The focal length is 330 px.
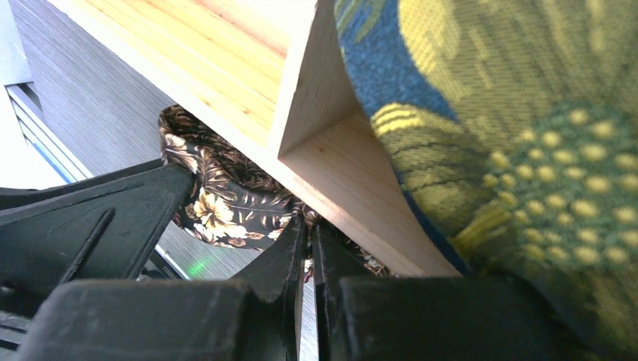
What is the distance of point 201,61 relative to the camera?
3.89 inches

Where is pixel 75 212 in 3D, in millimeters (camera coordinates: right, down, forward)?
(-101, 12, 136)

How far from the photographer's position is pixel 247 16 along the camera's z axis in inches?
4.76

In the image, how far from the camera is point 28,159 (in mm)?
447

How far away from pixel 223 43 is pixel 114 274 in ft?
0.359

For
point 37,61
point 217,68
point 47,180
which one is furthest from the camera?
point 47,180

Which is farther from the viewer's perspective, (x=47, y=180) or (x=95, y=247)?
(x=47, y=180)

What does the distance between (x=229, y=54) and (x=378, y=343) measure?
10.2cm

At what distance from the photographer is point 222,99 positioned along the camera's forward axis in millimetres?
88

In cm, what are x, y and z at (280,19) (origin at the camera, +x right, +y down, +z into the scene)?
(-1.2, -5.8, 11.3)

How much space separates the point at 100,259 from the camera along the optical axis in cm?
14.0

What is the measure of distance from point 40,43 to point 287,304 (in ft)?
1.049

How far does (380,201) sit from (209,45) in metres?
0.078

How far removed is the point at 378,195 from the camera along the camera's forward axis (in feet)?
0.254

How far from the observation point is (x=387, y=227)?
2.79 inches

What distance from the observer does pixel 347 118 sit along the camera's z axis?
98 mm

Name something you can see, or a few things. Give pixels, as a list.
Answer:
- blue-and-yellow coil (490, 113)
- tie (226, 204)

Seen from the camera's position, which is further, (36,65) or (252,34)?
(36,65)
